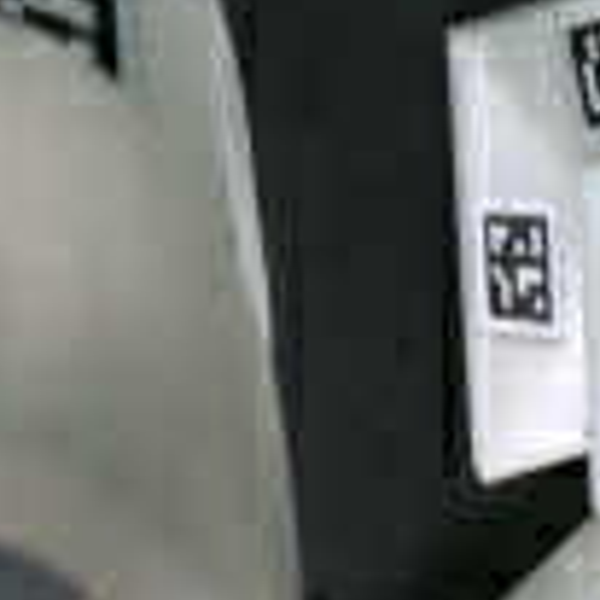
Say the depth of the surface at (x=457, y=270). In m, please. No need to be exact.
0.31 m

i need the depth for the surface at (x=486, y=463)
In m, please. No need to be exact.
0.31 m

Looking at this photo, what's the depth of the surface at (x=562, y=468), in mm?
331 mm

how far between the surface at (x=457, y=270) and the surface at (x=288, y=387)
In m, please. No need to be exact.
0.06 m

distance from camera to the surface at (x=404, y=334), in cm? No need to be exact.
31 cm

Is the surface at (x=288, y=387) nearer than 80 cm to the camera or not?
yes

